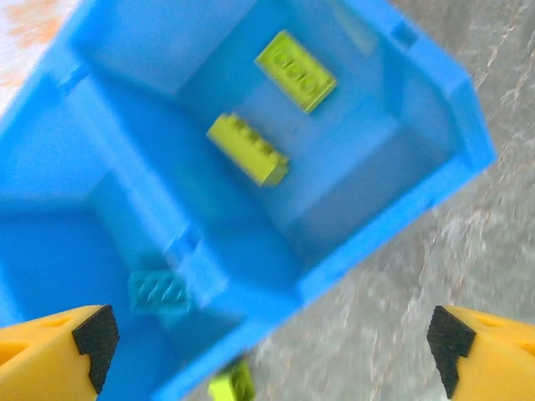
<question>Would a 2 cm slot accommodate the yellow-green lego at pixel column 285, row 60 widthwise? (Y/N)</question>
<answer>N</answer>
